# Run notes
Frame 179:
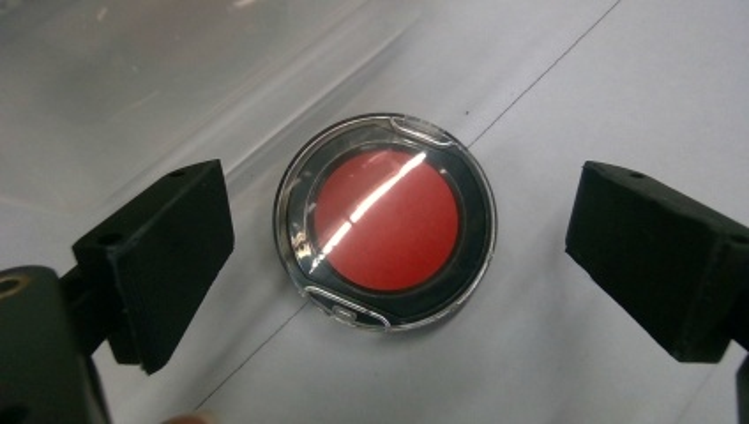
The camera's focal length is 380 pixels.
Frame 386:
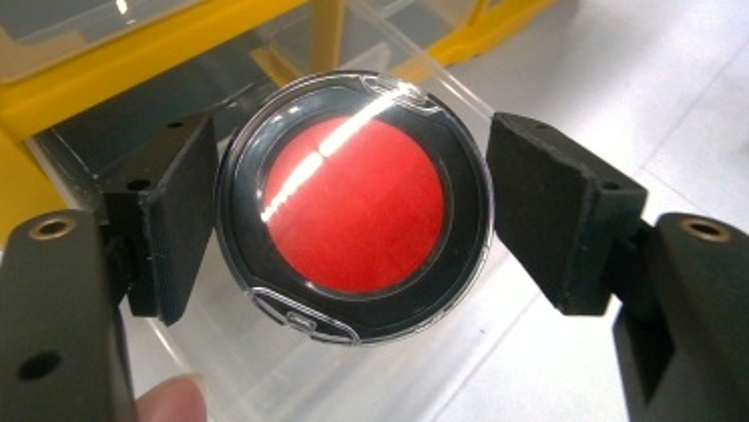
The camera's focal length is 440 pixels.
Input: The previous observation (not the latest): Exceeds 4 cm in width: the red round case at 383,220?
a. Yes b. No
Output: a.
